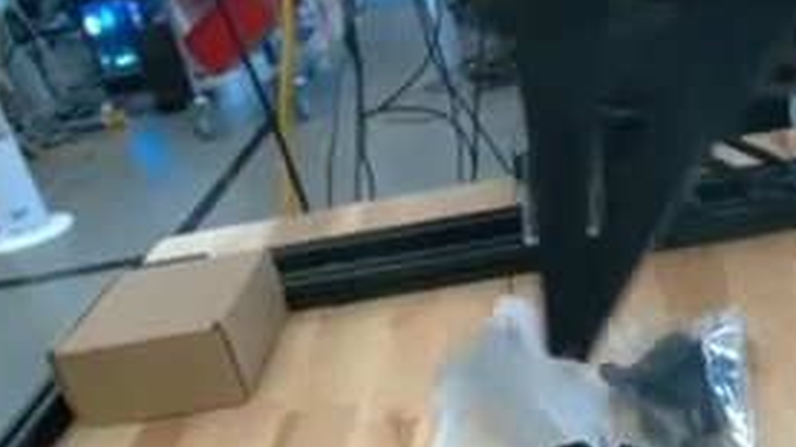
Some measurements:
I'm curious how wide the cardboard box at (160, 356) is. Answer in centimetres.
approximately 13.4 centimetres
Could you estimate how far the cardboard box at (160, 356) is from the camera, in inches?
approximately 20.5 inches
